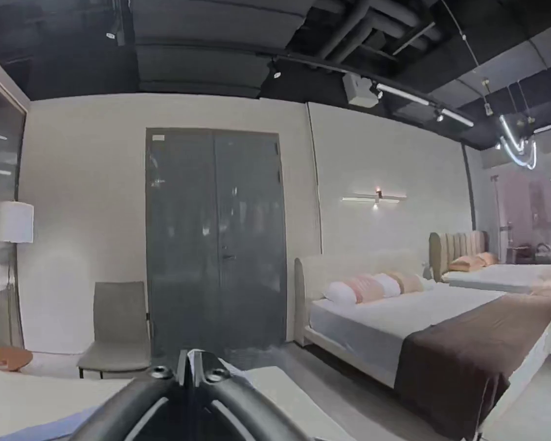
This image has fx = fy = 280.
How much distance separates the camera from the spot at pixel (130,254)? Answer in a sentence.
It's roughly 235 centimeters from the lens.
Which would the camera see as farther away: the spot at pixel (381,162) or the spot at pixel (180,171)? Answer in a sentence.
The spot at pixel (381,162) is deeper.
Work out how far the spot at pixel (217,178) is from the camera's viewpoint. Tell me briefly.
277 centimeters from the camera.
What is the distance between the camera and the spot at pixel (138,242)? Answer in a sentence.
I'd say 239 centimeters.
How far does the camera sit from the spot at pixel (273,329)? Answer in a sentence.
I'd estimate 286 centimeters.
